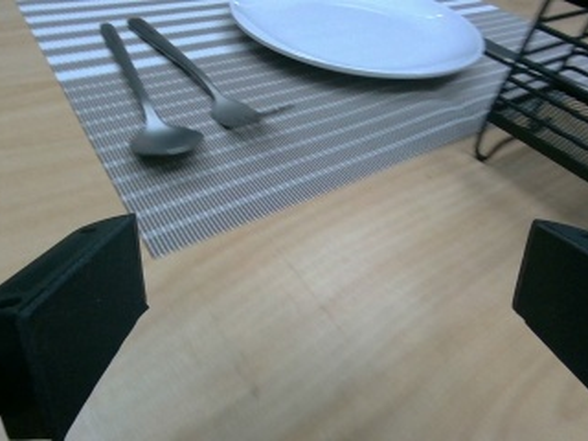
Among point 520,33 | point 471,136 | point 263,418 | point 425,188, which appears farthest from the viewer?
point 520,33

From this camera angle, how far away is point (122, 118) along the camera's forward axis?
218 millimetres

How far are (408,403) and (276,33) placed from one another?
26.9 centimetres

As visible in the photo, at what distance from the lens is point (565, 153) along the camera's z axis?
18.5cm

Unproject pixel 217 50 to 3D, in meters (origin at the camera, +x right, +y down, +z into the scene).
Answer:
(-0.055, -0.124, 0.287)

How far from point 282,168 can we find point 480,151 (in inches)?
4.84

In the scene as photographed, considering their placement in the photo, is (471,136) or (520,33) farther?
(520,33)

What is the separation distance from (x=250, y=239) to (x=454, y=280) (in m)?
0.088

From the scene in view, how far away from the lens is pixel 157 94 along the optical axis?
0.783 ft

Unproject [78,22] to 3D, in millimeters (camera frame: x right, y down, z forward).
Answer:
(-163, -149, 296)

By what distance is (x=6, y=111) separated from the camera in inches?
8.35

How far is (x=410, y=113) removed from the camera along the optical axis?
0.839ft

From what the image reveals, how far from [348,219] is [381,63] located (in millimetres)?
157

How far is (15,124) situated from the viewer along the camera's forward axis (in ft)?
0.671

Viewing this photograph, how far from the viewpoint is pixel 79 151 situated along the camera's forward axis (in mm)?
195

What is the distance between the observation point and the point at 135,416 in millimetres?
118

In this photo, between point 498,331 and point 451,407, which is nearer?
point 451,407

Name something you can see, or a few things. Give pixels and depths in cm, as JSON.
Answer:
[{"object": "spoon", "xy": [164, 140], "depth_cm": 20.0}]
